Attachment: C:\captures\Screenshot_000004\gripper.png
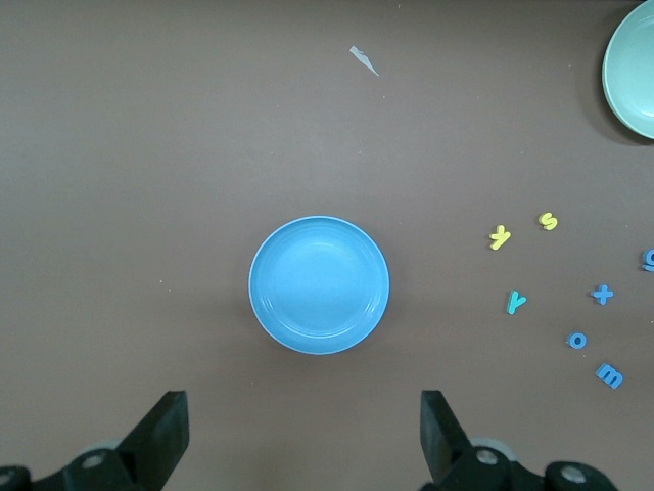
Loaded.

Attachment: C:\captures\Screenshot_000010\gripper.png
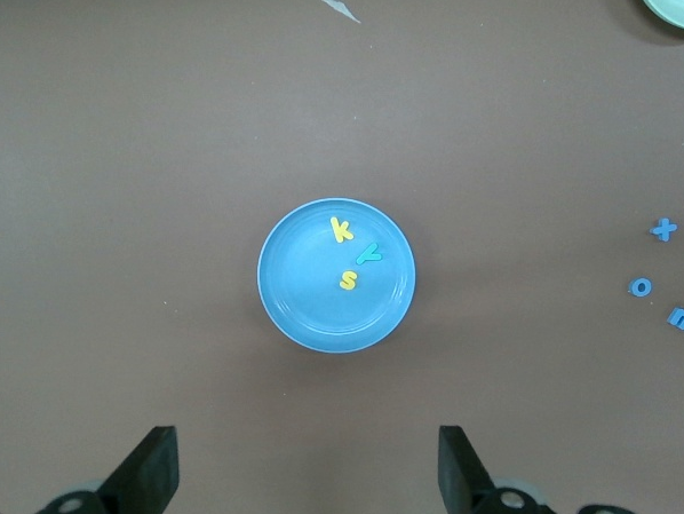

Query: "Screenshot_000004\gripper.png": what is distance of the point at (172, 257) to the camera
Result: 57.2 centimetres
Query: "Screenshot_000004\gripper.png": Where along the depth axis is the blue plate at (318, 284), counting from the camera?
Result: 57.4 centimetres
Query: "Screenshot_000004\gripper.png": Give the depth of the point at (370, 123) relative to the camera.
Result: 56.2 centimetres
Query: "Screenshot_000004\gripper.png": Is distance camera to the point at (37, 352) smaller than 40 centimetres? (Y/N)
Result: N
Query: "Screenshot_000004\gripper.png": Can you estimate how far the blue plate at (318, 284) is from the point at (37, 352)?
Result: 42.8 centimetres
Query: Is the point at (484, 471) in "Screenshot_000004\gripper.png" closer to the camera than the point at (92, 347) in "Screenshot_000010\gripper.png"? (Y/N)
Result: Y
